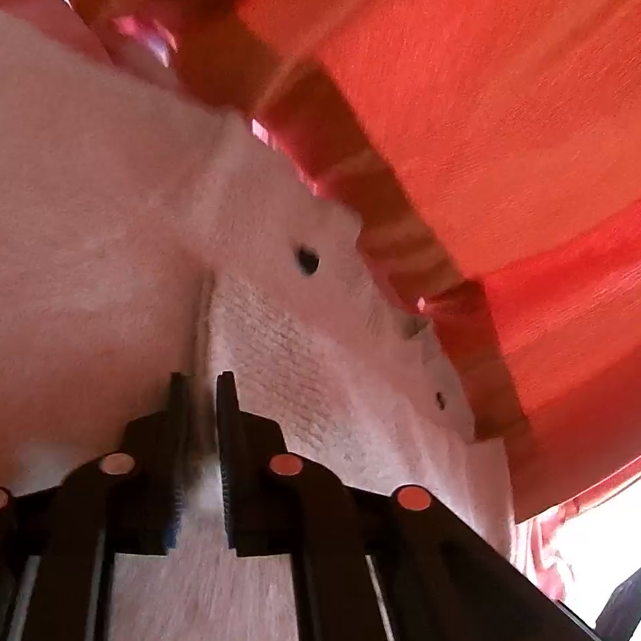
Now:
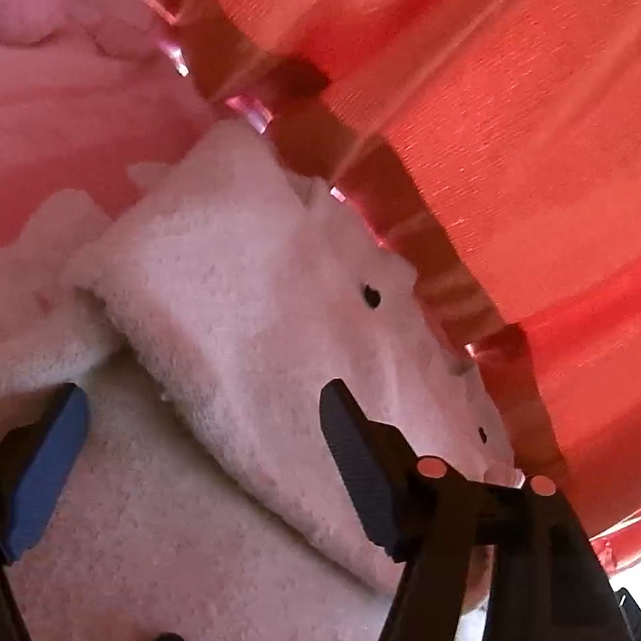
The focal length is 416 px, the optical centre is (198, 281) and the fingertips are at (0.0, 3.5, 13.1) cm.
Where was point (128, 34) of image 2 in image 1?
out of view
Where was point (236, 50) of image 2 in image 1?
out of view
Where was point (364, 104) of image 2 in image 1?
[292, 19]
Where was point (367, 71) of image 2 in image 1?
out of view
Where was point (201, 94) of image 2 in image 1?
[83, 16]
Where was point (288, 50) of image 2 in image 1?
out of view
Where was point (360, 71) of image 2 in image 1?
out of view
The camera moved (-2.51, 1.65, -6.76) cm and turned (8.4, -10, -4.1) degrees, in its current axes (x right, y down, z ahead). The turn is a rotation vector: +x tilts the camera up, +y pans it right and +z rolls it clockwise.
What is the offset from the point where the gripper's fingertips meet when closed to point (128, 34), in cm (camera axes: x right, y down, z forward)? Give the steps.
In image 1: out of view, so can't triangulate
Depth by eye ≈ 26.0 cm
Right of the camera ≈ -5.1 cm
Down from the camera ≈ -17.9 cm
From the fingertips = (right, down, depth) − fingertips = (-5.1, -17.9, 26.0) − (0.0, 3.5, 13.1) = (-5.1, -21.4, 12.9) cm
Between the fingers? no
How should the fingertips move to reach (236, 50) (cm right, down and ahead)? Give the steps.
In image 1: out of view, so can't triangulate
Depth by eye ≈ 28.3 cm
Right of the camera ≈ 3.0 cm
Down from the camera ≈ -17.7 cm
From the fingertips = (right, down, depth) − fingertips = (3.0, -17.7, 28.3) − (0.0, 3.5, 13.1) = (3.0, -21.2, 15.2) cm
Between the fingers? no
